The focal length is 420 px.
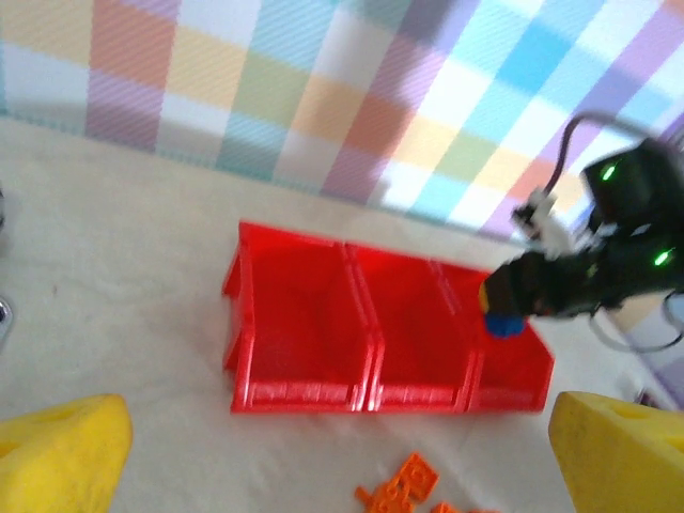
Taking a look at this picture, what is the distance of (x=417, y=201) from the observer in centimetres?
76.5

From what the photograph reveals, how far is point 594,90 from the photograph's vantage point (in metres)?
0.676

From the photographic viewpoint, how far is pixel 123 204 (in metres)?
0.480

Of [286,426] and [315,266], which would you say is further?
[315,266]

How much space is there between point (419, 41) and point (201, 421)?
533 millimetres

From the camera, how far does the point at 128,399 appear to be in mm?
333

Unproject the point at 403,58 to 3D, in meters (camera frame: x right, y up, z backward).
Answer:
(0.094, 0.277, -0.578)

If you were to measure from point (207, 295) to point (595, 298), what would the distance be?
0.381m

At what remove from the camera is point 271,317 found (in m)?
0.450

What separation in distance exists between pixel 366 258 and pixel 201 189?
0.245 m

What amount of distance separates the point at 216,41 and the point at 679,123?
82.0 cm

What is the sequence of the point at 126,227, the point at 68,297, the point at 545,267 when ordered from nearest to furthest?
1. the point at 68,297
2. the point at 545,267
3. the point at 126,227

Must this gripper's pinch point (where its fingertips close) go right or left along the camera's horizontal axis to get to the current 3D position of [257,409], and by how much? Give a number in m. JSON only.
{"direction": "left", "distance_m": 0.065}

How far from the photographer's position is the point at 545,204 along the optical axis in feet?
1.474

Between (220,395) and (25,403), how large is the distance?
0.466 ft

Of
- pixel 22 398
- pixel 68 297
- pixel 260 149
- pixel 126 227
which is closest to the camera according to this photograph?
pixel 22 398

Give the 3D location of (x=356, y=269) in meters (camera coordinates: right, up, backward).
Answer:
(0.022, -0.013, -0.445)

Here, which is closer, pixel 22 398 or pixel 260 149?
pixel 22 398

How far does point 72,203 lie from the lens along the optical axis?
1.476ft

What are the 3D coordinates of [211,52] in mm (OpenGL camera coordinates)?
(-157, 258, -524)

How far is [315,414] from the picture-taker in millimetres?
395

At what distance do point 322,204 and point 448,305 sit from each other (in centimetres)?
27.7

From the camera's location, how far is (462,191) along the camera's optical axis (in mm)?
771

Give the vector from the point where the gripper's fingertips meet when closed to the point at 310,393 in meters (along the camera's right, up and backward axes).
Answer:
(-0.023, -0.082, -0.269)

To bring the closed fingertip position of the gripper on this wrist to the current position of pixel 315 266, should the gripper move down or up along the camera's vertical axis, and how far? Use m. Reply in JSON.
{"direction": "up", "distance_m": 0.025}

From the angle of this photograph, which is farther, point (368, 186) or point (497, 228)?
point (497, 228)

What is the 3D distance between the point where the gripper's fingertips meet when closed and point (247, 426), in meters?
0.298
